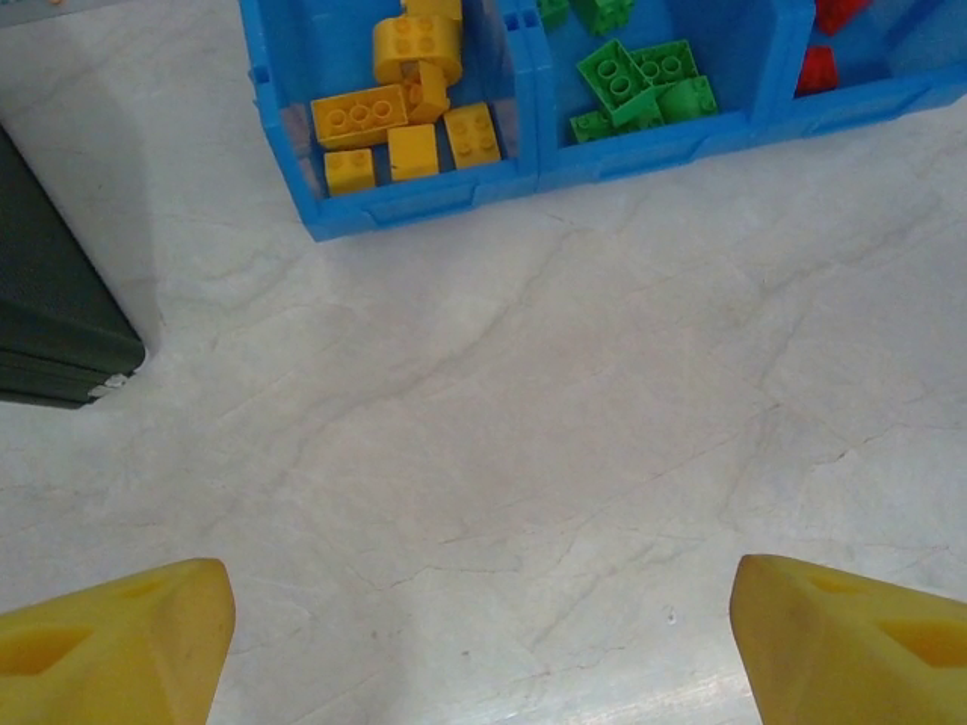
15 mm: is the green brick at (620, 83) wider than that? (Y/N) Y
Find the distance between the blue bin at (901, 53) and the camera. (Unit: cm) 43.1 cm
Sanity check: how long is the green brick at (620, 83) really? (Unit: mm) 55 mm
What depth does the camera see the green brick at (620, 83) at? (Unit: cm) 39.7 cm
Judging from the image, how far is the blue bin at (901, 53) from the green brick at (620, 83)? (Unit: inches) 8.7 in
